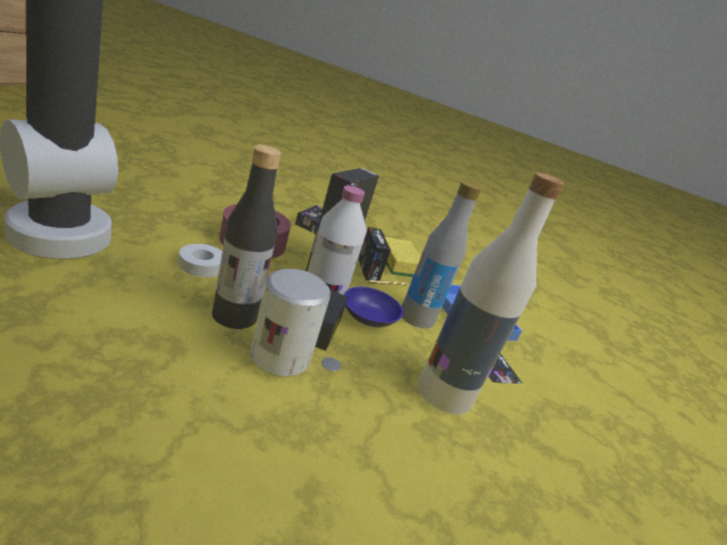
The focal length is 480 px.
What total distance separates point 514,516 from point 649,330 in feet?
2.274

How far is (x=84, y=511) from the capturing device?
1.222 ft

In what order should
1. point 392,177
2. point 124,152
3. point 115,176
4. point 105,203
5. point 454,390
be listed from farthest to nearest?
point 392,177 > point 124,152 > point 105,203 > point 115,176 > point 454,390

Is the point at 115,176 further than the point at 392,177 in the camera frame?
No

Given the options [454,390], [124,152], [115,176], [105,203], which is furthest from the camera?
[124,152]

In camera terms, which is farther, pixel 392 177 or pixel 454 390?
pixel 392 177

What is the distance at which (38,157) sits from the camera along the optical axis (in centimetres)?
56.8

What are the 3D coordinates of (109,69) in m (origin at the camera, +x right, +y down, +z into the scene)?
(-0.856, -0.684, 1.614)

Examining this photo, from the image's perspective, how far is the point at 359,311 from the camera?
0.733 metres

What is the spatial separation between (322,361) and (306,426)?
0.110m

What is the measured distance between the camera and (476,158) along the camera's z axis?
2139mm

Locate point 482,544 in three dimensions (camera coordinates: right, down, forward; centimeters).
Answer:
(11.1, 25.5, 44.8)

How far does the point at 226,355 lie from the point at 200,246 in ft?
0.762

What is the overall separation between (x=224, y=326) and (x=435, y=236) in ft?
1.048

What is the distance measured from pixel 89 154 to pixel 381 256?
449 mm

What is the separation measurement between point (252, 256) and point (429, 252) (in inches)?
10.45

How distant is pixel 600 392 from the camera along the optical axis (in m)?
0.739

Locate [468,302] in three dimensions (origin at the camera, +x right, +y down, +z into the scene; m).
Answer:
(0.119, 0.034, 0.540)

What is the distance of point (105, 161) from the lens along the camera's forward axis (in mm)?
628

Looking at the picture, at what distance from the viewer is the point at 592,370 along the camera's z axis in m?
0.790

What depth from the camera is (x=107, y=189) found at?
0.655 metres

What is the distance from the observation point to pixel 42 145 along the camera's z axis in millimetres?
573
